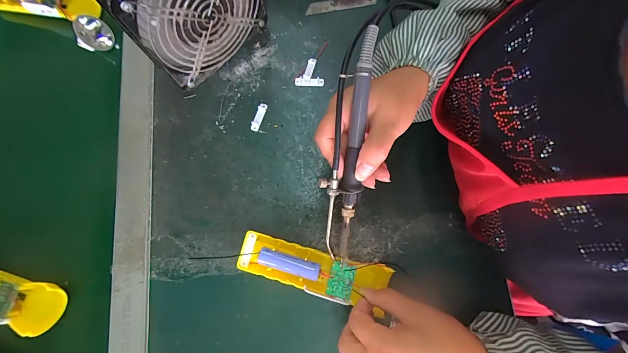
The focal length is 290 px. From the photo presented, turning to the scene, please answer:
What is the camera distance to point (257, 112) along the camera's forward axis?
1.189 ft

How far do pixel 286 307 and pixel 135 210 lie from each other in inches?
8.27

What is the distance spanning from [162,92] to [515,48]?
0.384 m

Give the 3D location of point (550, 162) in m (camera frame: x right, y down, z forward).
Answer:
(0.164, -0.010, 0.199)

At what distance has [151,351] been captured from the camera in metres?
0.310

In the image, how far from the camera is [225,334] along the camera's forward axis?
0.310 m

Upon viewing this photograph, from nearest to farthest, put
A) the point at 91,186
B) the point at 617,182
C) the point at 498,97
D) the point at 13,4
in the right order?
1. the point at 617,182
2. the point at 498,97
3. the point at 13,4
4. the point at 91,186

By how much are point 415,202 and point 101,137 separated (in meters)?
0.538

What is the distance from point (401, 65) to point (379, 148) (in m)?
0.095

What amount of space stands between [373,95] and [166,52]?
224 mm

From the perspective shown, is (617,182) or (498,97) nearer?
(617,182)

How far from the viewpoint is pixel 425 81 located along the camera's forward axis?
10.42 inches

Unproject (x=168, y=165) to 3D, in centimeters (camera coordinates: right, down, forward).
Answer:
(-17.7, -1.3, 35.0)

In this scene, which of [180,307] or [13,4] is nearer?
[180,307]

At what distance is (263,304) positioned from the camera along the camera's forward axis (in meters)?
0.315

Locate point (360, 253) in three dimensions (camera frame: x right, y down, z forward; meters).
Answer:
(0.053, 0.088, 0.327)

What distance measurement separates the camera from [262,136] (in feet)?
1.176

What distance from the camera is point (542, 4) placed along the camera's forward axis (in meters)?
0.201

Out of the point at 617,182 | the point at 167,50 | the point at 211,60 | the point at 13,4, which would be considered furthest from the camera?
the point at 13,4

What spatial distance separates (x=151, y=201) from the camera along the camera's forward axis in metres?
0.343

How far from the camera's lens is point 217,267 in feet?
1.066

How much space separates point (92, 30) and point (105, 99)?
0.124 m

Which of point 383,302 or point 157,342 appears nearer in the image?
point 383,302
